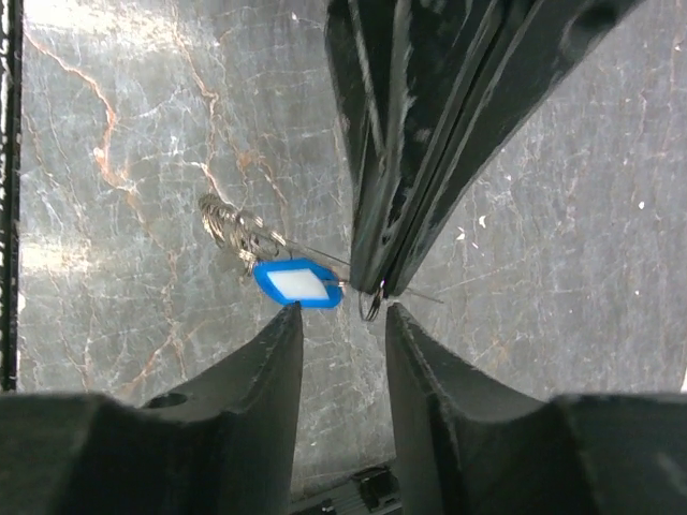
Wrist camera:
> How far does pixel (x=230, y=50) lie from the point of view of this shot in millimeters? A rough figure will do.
315mm
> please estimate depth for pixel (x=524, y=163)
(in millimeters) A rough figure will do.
419mm
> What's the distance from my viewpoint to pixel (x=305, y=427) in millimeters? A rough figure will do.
393mm
